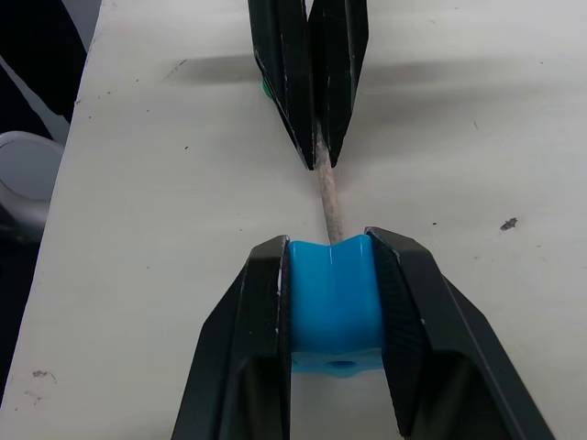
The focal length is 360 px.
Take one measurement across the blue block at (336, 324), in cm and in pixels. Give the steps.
Actual size ≈ 3.3 cm
Endpoints: (334, 245), (338, 376)
Apparent size = √((338 - 334)² + (376 - 245)²) = 131 px
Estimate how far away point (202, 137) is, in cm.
14.3
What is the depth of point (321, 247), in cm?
8.9
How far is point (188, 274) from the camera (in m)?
0.115
